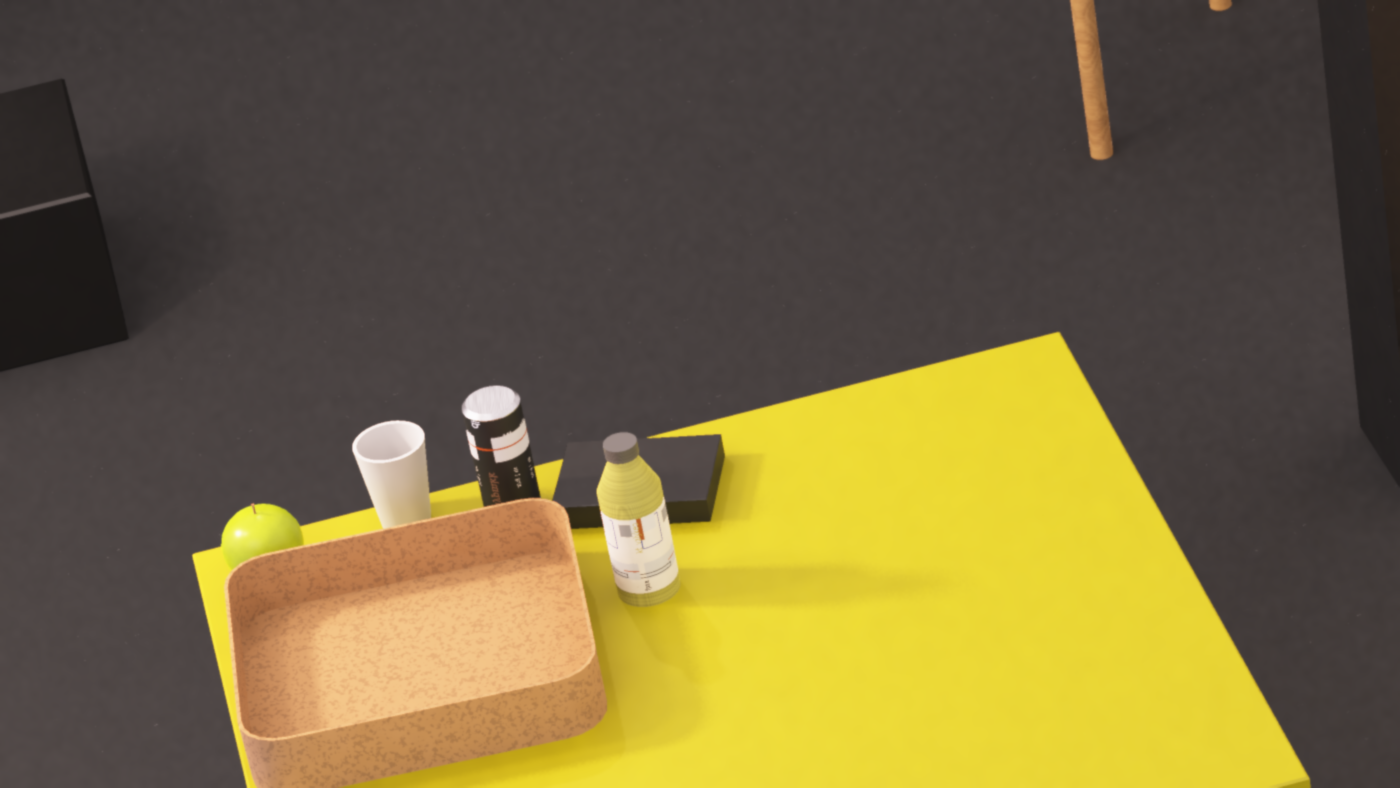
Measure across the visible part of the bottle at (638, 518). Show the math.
Actual span ≈ 5.5 cm
Endpoints: (604, 525), (666, 513)
Span in the image = sqrt((666 - 604)^2 + (525 - 513)^2) = 63 px
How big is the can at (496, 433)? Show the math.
Actual span ≈ 10.7 cm
Endpoints: (487, 387), (511, 501)
Span in the image = sqrt((511 - 487)^2 + (501 - 387)^2) = 116 px
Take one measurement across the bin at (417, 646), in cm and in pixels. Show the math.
Actual span ≈ 31.8 cm
Endpoints: (234, 685), (587, 610)
Span in the image = sqrt((587 - 234)^2 + (685 - 610)^2) = 361 px
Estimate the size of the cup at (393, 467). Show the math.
Actual span ≈ 9.4 cm
Endpoints: (384, 423), (405, 523)
Span in the image = sqrt((405 - 384)^2 + (523 - 423)^2) = 102 px
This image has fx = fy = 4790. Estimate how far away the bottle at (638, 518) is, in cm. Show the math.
Distance from the camera = focal length * actual span / span in the image = 4790 * 5.5 / 63 = 418.2 cm
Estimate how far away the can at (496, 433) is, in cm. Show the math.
Distance from the camera = focal length * actual span / span in the image = 4790 * 10.7 / 116 = 441.8 cm
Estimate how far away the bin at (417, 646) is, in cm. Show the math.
Distance from the camera = focal length * actual span / span in the image = 4790 * 31.8 / 361 = 421.9 cm
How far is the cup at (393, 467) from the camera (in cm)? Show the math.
Distance from the camera = focal length * actual span / span in the image = 4790 * 9.4 / 102 = 441.4 cm
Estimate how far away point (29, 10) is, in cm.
677.0
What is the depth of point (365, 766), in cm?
407.8
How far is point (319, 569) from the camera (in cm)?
430.4
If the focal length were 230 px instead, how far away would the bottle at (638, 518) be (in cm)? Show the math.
Distance from the camera = focal length * actual span / span in the image = 230 * 5.5 / 63 = 20.1 cm
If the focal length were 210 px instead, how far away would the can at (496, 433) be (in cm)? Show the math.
Distance from the camera = focal length * actual span / span in the image = 210 * 10.7 / 116 = 19.4 cm
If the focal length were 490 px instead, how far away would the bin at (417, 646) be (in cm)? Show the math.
Distance from the camera = focal length * actual span / span in the image = 490 * 31.8 / 361 = 43.2 cm
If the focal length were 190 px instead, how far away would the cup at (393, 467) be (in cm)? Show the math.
Distance from the camera = focal length * actual span / span in the image = 190 * 9.4 / 102 = 17.5 cm
